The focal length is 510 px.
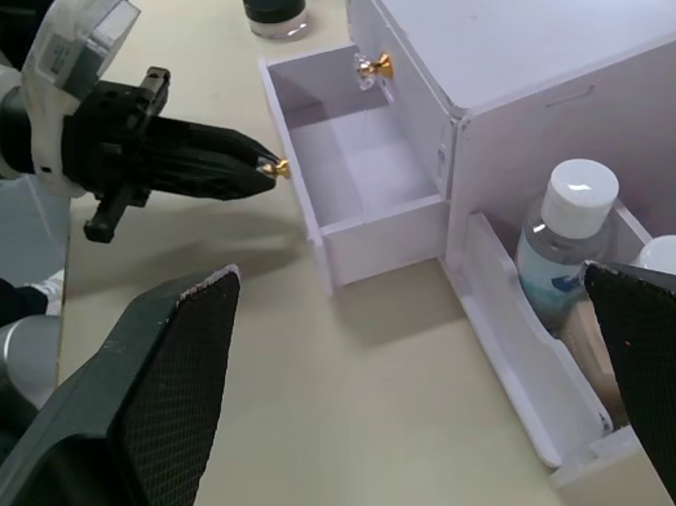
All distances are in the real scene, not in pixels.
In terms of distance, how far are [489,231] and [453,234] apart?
0.97 inches

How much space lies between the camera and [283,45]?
0.424 meters

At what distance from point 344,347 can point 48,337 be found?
29.8 centimetres

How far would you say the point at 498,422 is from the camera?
0.239 metres

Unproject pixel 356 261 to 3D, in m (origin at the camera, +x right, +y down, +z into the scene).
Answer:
(0.010, 0.004, 0.262)

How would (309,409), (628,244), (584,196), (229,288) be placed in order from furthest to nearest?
(309,409), (628,244), (584,196), (229,288)

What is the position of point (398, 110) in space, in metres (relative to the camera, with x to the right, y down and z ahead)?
(0.032, -0.073, 0.257)

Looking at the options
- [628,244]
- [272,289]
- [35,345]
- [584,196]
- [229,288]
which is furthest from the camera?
[35,345]

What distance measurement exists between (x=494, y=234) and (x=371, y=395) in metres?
0.100

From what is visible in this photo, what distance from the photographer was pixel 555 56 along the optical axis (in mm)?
194

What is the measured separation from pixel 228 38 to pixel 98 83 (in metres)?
0.191

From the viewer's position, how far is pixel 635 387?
0.083m

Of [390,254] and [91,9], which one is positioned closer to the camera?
[91,9]

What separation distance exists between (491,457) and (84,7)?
10.43 inches

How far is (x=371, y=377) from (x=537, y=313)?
91 mm

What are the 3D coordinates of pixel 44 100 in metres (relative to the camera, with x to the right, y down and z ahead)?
(-0.136, -0.071, 0.239)

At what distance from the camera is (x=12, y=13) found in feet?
3.059

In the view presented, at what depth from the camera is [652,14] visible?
7.86 inches

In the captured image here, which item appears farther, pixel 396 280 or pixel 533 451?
pixel 396 280

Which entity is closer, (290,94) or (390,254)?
(390,254)

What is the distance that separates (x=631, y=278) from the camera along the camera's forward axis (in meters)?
0.082

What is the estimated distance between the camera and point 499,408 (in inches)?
9.54

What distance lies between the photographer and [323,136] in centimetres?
33.3
